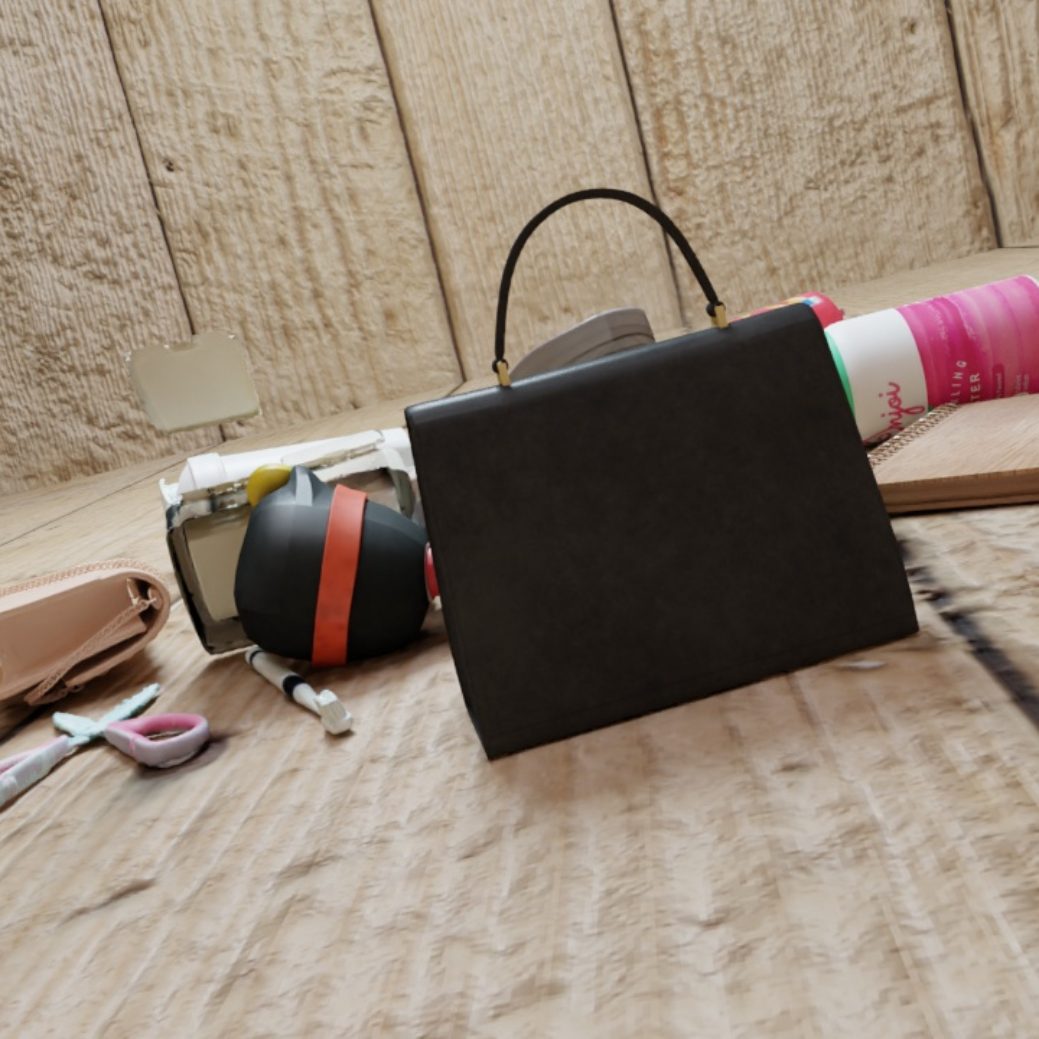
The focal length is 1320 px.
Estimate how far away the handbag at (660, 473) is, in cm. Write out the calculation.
Edges: (567, 194), (714, 696)
Real span parallel to the image plane ≈ 20.7 cm
Span in pixels = sqrt((714 - 567)^2 + (696 - 194)^2) = 523 px
Depth = focal length * real span / span in pixels = 1320 * 20.7 / 523 = 52.2 cm
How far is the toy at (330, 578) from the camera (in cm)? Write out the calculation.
Edges: (310, 469), (311, 662)
Real span parallel to the image plane ≈ 10.2 cm
Span in pixels = sqrt((311 - 310)^2 + (662 - 469)^2) = 193 px
Depth = focal length * real span / span in pixels = 1320 * 10.2 / 193 = 69.8 cm
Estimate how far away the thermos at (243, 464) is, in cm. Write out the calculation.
Edges: (161, 481), (410, 451)
Real span parallel to the image plane ≈ 22.2 cm
Span in pixels = sqrt((410 - 161)^2 + (481 - 451)^2) = 251 px
Depth = focal length * real span / span in pixels = 1320 * 22.2 / 251 = 116.7 cm
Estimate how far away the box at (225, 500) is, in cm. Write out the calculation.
Edges: (190, 341), (256, 644)
Real span parallel to the image plane ≈ 18.1 cm
Span in pixels = sqrt((256 - 190)^2 + (644 - 341)^2) = 310 px
Depth = focal length * real span / span in pixels = 1320 * 18.1 / 310 = 77.1 cm
